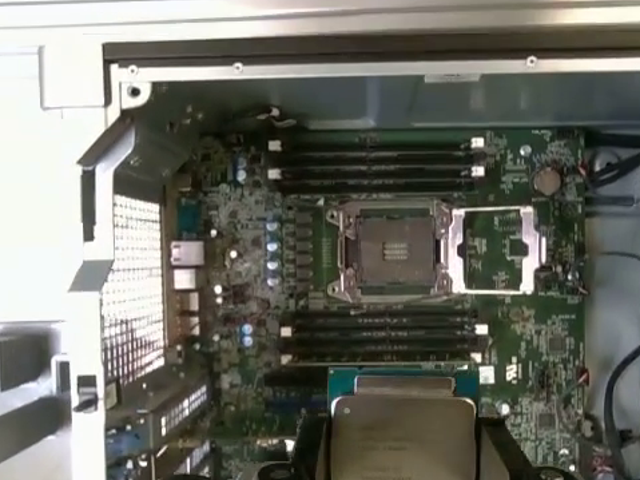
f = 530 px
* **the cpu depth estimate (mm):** 152
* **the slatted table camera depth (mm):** not in this picture
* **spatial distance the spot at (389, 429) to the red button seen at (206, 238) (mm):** can't see any red button
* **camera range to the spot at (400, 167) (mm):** 400
